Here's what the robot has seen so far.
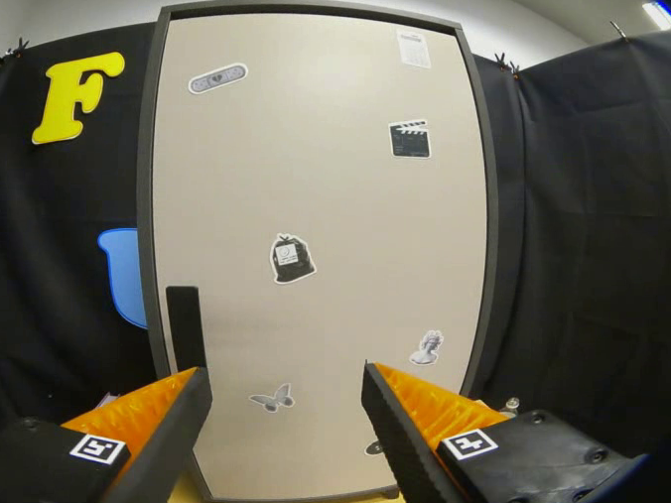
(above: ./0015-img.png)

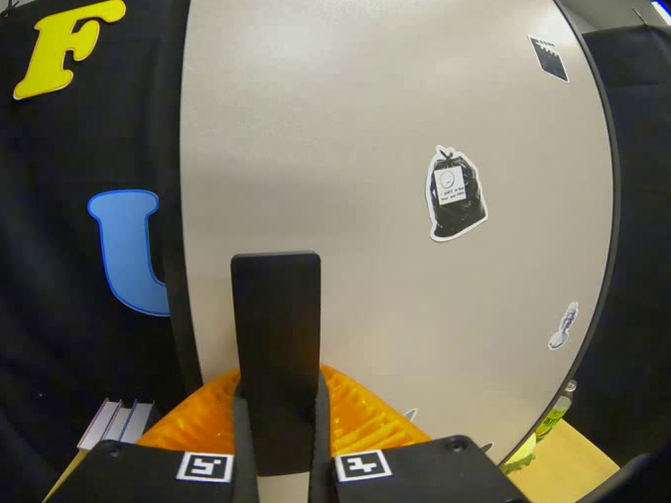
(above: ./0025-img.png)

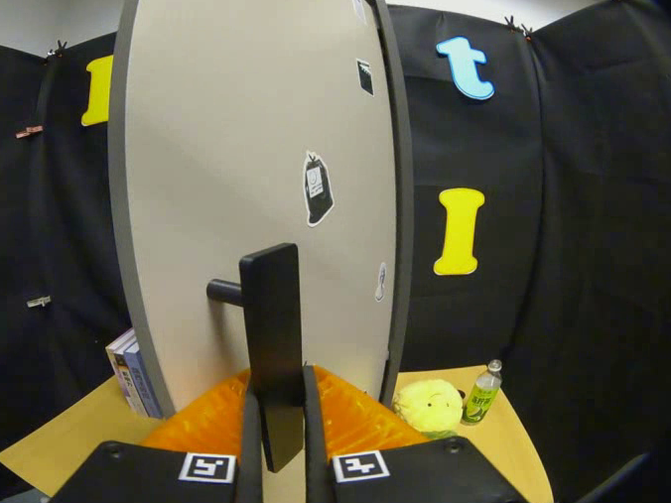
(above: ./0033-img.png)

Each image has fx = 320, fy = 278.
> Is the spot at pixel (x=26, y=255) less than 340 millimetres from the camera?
no
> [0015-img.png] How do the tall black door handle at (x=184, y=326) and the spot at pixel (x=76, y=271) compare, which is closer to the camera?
tall black door handle at (x=184, y=326)
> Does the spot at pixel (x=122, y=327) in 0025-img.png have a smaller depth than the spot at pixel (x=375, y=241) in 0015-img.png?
no
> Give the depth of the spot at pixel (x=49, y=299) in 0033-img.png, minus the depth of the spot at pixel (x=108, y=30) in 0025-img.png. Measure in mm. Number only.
360
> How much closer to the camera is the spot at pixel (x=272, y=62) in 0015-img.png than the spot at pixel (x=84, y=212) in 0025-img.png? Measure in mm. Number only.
195
